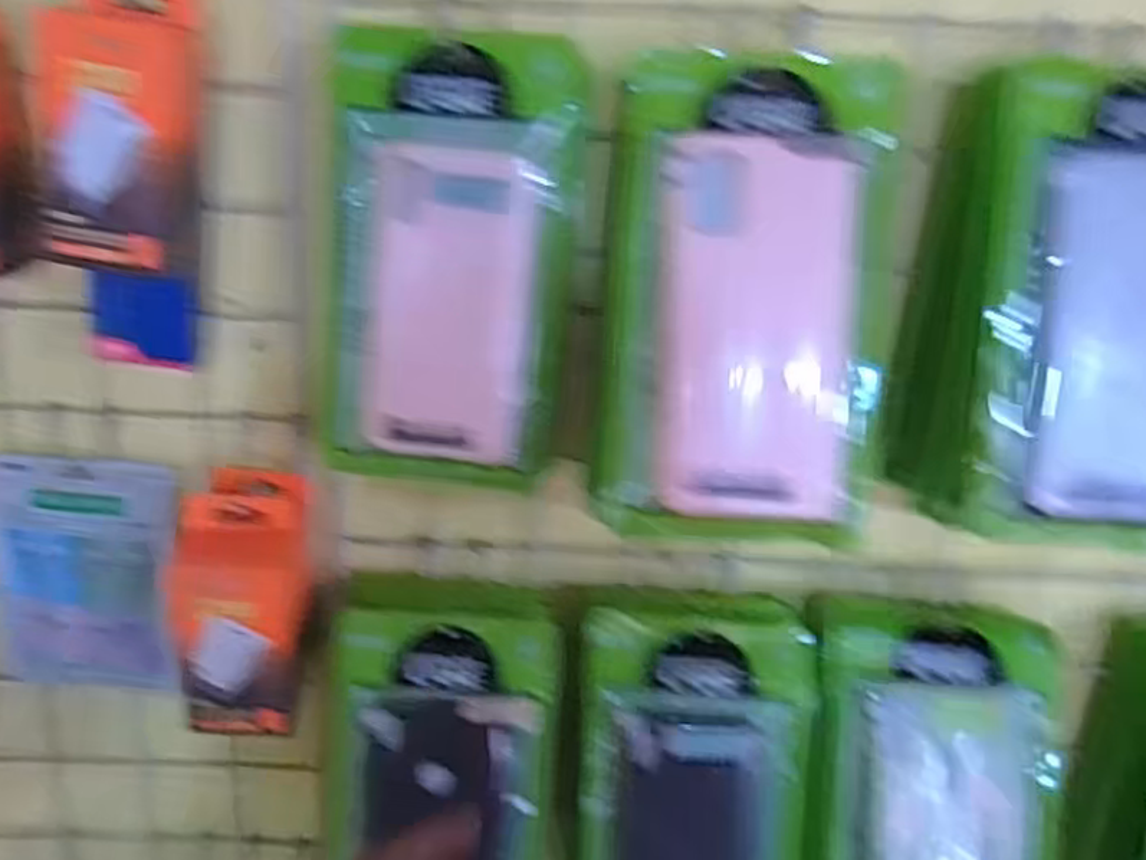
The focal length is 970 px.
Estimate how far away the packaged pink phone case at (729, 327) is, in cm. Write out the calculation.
Edge pixels: (766, 52), (735, 539)
True size ≈ 21.1 cm
Apparent size = √((766 − 735)² + (539 − 52)²) = 488 px
Distance = focal length × true size ÷ apparent size = 970 × 21.1 ÷ 488 = 41.9 cm
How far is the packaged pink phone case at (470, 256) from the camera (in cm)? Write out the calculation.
Edge pixels: (462, 32), (441, 480)
True size ≈ 21.1 cm
Apparent size = √((462 − 441)² + (480 − 32)²) = 448 px
Distance = focal length × true size ÷ apparent size = 970 × 21.1 ÷ 448 = 45.7 cm
